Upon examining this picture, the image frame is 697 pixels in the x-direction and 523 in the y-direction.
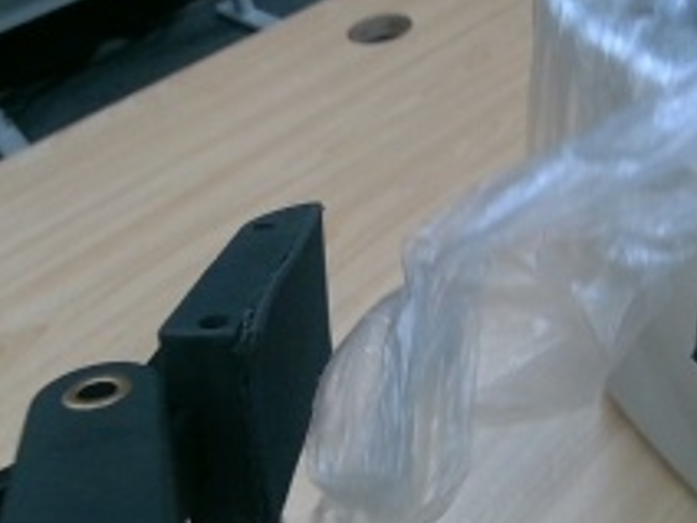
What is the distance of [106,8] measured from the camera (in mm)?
2204

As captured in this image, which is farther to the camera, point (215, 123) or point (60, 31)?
point (60, 31)

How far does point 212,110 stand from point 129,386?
44.0cm

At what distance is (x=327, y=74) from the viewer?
0.50m

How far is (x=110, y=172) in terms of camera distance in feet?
1.52

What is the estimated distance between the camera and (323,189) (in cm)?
40.1

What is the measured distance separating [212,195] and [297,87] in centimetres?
11.7

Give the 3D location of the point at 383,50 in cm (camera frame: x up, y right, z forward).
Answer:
(14.9, 2.5, 50.6)

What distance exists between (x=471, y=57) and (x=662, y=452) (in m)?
0.32

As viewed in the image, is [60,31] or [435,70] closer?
[435,70]

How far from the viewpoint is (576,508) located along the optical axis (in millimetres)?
233

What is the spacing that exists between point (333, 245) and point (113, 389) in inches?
11.34

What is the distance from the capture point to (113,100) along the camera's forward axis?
6.654 feet

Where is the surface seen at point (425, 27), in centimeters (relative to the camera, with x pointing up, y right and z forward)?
(17.2, 5.7, 52.0)

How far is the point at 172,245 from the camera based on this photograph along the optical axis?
395mm

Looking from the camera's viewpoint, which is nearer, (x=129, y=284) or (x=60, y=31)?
(x=129, y=284)

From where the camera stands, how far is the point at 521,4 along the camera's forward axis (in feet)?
1.69
